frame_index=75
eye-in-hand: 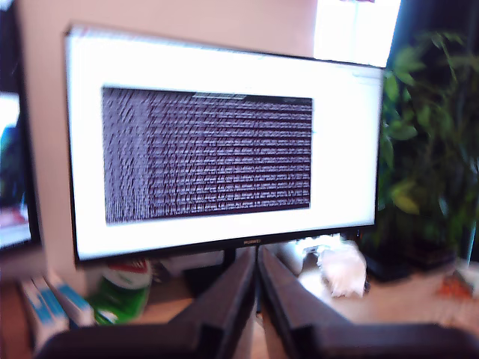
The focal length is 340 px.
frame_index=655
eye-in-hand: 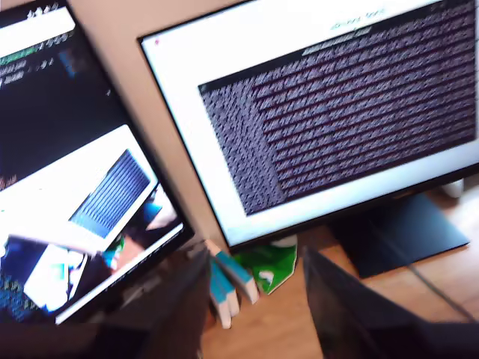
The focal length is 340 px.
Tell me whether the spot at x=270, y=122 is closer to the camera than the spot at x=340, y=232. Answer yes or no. Yes
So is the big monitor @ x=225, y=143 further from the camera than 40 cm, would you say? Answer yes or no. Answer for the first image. Yes
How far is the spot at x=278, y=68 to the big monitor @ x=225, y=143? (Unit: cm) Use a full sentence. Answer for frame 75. Measured point to point, the spot at x=278, y=68 and the big monitor @ x=225, y=143 are 15.6 cm apart.
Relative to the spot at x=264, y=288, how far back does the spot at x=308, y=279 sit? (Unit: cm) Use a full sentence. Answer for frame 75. The spot at x=308, y=279 is farther from the camera than the spot at x=264, y=288 by 58.5 cm.
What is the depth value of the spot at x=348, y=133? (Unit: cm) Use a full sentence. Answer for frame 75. From the lens, the spot at x=348, y=133 is about 63.8 cm away.
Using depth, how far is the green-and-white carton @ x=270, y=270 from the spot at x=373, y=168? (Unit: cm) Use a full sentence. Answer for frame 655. As the crow flies, the green-and-white carton @ x=270, y=270 to the spot at x=373, y=168 is 25.4 cm.
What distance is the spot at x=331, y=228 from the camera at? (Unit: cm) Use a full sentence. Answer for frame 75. The distance from the camera to the spot at x=331, y=228 is 65.5 cm.
